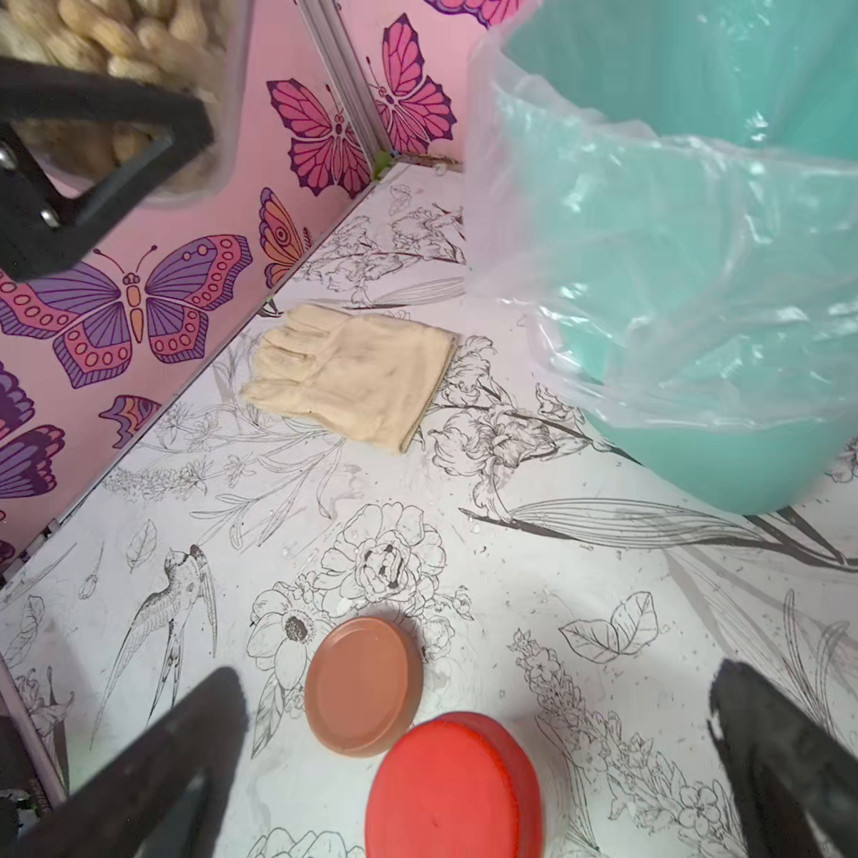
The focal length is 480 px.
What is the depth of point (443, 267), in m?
0.56
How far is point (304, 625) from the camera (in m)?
0.39
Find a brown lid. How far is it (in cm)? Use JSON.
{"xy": [363, 689], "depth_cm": 33.2}
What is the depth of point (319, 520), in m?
0.43
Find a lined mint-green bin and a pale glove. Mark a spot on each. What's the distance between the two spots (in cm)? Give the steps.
Lined mint-green bin: at (801, 206), depth ≈ 13.2 cm
Pale glove: at (344, 370), depth ≈ 50.5 cm
Gap in the image plane ≈ 22.9 cm
Depth gap = 50.5 - 13.2 = 37.3 cm
Distance = sqrt(gap in the image plane^2 + depth gap^2) = sqrt(22.9^2 + 37.3^2) = 43.8 cm
